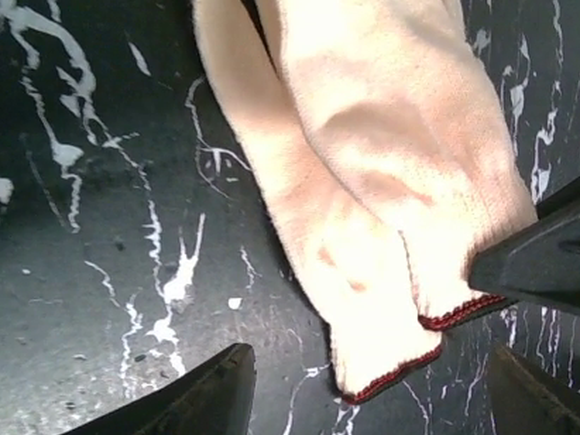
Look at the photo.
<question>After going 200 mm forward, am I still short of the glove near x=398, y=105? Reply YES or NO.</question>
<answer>NO</answer>
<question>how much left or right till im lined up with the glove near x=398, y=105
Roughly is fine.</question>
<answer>right: 9 mm</answer>
